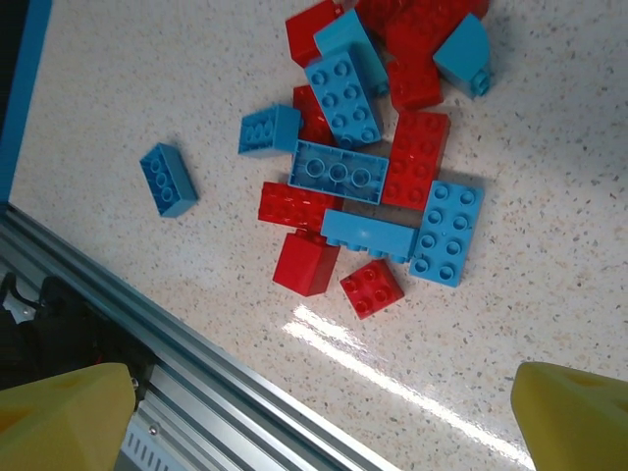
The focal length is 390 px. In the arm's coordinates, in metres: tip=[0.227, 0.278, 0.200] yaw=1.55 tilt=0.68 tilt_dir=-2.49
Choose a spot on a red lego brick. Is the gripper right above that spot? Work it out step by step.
Red lego brick: at (371, 288)
Going straight down, the gripper lands at: (444, 302)
Error right in the picture ≈ -0.045 m
Error up in the picture ≈ 0.010 m
Picture right, in the arm's axes = (cos(yaw), sin(yaw)) = (cos(1.55), sin(1.55)) = (0.021, 1.000)
Picture up, in the arm's axes = (-sin(yaw), cos(yaw)) = (-1.000, 0.021)
Move = error right × picture right + error up × picture up = -0.045 × (0.021, 1.000) + 0.010 × (-1.000, 0.021) = (-0.011, -0.045) m
Target = tip + move = (0.227, 0.278) + (-0.011, -0.045) = (0.216, 0.233) m
Length of the move = √((-0.011)² + (-0.045)²) = 0.046 m
Lined up (within 0.02 m)? 0.046 ≥ 0.02, so no
